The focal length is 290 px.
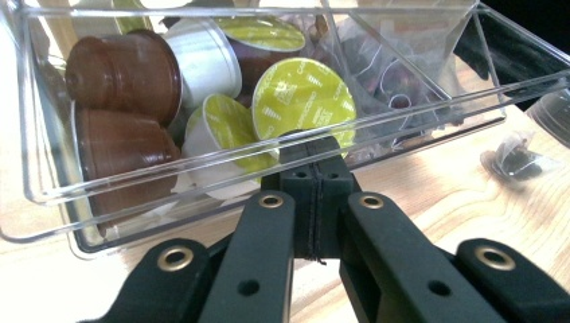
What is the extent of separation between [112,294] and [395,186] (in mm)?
212

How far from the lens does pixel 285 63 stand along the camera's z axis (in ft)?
0.437

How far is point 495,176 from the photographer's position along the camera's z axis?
0.950 feet

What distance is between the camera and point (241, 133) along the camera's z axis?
13.9cm

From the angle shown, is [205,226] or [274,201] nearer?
[274,201]

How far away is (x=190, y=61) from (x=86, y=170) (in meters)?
0.073

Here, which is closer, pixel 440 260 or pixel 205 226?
pixel 440 260

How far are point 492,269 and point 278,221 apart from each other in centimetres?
4.4

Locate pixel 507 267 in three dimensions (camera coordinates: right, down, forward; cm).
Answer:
(4.3, 2.0, 5.6)

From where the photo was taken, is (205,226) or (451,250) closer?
(205,226)

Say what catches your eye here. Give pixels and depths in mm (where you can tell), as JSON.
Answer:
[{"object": "table", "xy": [430, 195], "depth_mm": 250}, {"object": "clear drawer", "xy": [61, 195]}]

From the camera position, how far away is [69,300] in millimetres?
145

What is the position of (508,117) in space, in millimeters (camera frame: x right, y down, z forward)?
(281, -55, 363)

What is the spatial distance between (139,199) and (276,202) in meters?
0.053

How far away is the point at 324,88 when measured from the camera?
14.0 centimetres

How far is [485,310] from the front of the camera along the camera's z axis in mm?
46

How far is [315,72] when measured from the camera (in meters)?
0.139

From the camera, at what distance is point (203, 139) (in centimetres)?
12.4
